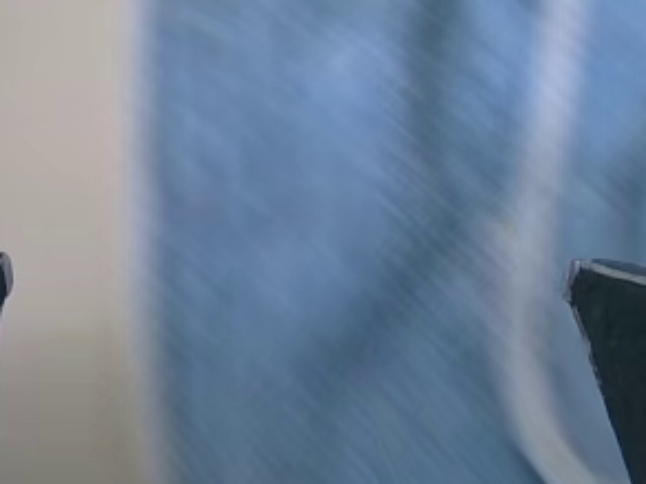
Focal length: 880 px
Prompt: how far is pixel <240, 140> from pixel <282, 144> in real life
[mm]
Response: About 11 millimetres

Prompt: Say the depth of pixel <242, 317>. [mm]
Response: About 210 millimetres

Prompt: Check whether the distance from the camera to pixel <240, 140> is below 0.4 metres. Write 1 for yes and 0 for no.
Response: 1

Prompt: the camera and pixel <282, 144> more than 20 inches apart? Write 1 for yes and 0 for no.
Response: 0

